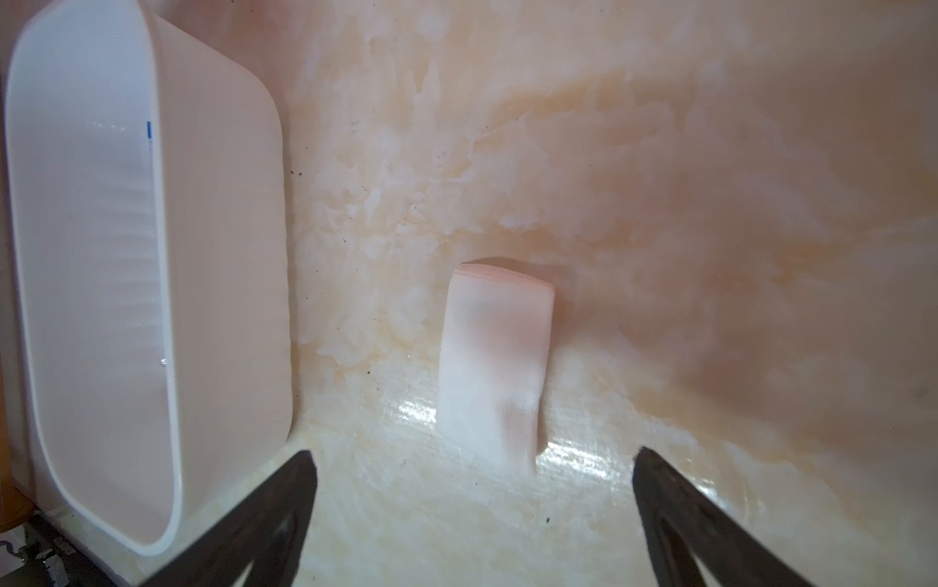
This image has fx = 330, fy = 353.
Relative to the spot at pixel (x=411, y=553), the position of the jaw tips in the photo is higher.
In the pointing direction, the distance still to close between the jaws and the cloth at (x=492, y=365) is 2.1 in.
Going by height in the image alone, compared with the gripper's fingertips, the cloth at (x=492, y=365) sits higher.
